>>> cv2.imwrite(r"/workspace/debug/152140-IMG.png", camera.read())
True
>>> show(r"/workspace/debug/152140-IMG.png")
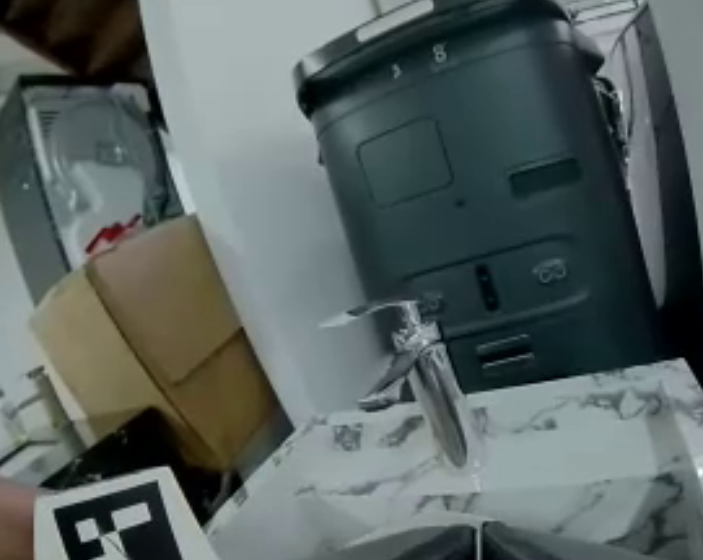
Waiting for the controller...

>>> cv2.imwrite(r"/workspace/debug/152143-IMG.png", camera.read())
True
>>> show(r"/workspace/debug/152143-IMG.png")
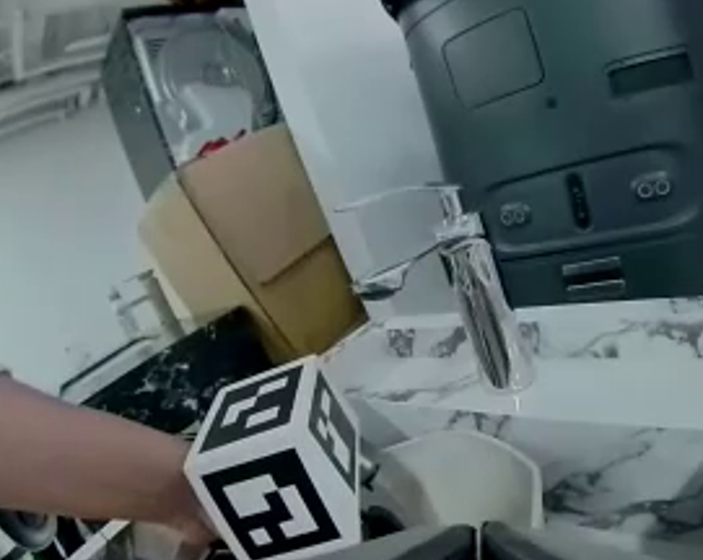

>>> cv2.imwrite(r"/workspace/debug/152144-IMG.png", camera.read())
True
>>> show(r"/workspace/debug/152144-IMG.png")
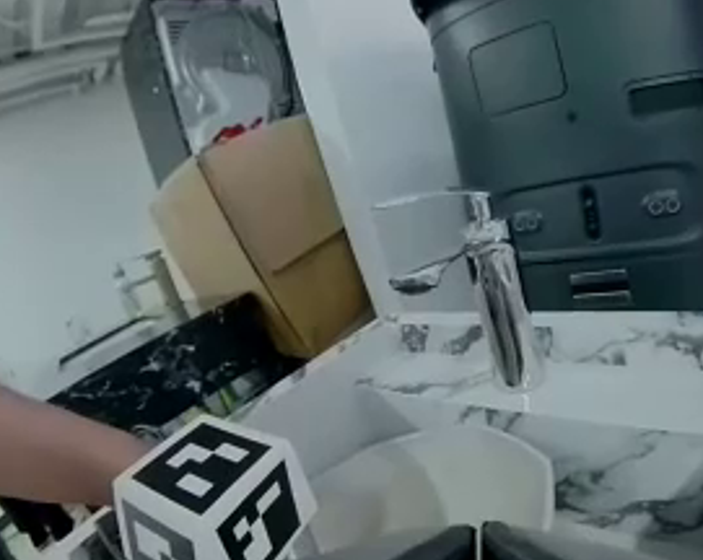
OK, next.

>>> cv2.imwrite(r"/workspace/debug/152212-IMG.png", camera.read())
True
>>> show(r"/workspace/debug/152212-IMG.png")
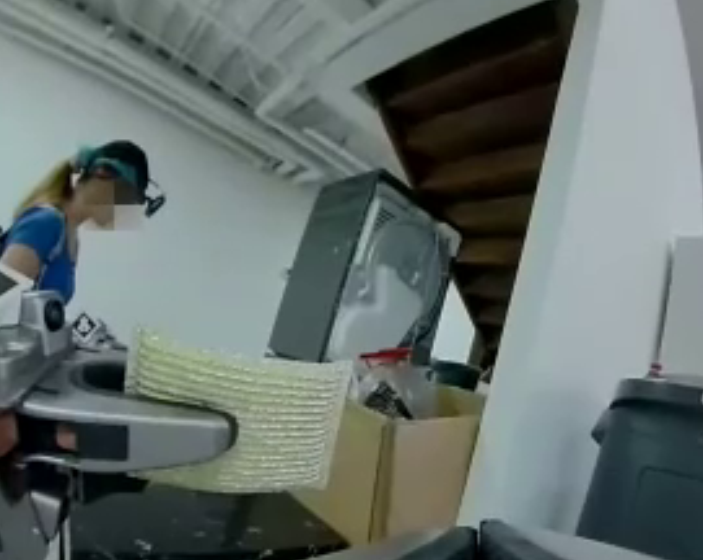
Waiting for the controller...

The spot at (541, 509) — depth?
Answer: 83.9 cm.
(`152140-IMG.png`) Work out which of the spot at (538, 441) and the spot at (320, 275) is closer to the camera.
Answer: The spot at (538, 441).
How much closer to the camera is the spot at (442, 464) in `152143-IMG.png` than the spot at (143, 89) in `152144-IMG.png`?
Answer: 137.6 cm.
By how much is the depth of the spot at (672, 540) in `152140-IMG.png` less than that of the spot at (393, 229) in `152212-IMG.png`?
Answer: 158.2 cm.
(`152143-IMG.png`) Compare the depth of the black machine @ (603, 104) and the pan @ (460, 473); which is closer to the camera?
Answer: The pan.
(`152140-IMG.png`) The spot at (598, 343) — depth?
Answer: 60.0 cm.
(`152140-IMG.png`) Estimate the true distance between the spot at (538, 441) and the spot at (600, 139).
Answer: 54.0 cm.
